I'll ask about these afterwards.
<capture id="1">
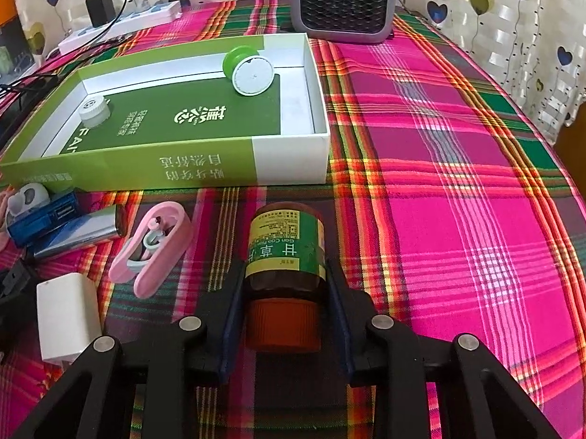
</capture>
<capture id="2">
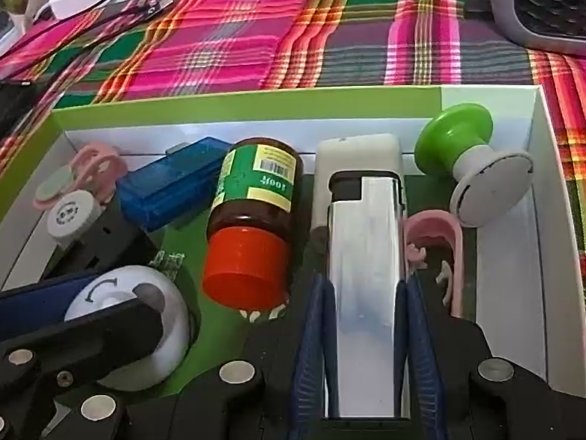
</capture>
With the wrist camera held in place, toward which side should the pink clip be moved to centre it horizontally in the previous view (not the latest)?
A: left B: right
B
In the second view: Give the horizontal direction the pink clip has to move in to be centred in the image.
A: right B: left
B
